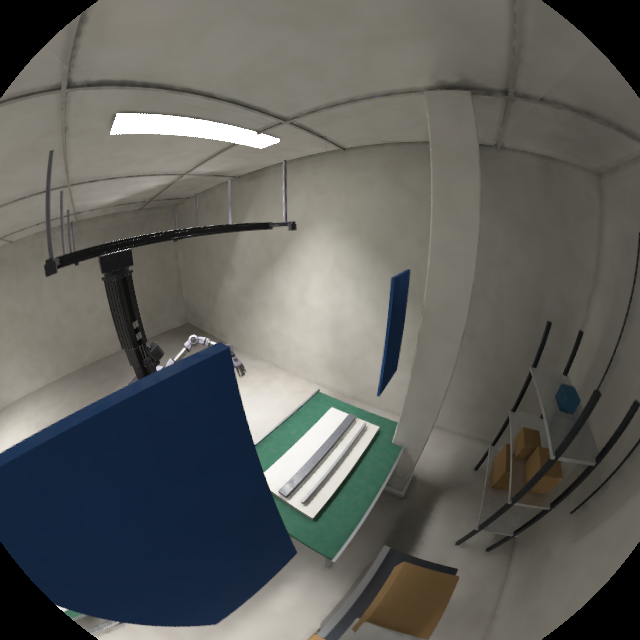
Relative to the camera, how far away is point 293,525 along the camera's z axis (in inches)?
42.56

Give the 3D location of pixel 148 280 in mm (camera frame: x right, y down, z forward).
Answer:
(-4447, -1024, 4894)

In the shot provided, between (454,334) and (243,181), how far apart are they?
12.250 feet

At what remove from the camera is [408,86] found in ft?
2.81

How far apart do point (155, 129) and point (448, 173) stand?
2.07 meters

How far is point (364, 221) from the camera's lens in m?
2.43

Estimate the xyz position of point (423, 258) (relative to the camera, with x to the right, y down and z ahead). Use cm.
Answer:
(106.4, -63.2, 219.5)

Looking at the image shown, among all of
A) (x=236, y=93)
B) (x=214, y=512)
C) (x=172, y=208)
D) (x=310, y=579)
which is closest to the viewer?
(x=214, y=512)

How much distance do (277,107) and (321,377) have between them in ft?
11.38

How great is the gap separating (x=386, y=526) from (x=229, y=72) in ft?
11.84

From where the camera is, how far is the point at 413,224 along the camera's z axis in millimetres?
2133

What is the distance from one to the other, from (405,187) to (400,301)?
140.1 cm

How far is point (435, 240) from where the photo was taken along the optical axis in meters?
1.11

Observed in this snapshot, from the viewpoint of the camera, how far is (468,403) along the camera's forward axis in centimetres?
232.4

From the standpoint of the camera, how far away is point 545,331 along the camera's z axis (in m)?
1.26

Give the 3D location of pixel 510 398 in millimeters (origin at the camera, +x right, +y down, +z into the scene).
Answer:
(2206, 909, 1978)

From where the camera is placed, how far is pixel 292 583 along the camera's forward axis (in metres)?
1.03

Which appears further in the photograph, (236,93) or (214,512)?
(236,93)

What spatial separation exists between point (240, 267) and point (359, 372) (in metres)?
2.67

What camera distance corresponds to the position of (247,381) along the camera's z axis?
3771mm

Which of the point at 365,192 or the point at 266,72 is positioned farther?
the point at 365,192

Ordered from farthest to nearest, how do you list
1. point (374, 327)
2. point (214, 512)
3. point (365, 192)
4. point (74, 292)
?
point (74, 292) > point (374, 327) > point (365, 192) > point (214, 512)

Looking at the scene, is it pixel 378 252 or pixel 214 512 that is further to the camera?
pixel 378 252
